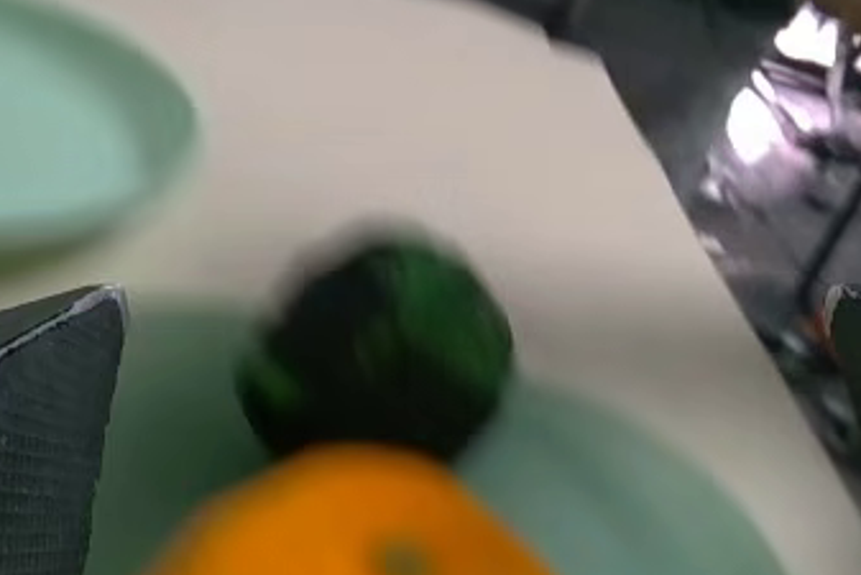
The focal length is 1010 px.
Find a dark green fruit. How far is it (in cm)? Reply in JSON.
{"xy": [389, 343], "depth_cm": 20.7}
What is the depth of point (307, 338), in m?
0.211
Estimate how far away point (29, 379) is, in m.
0.077
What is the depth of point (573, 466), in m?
0.270
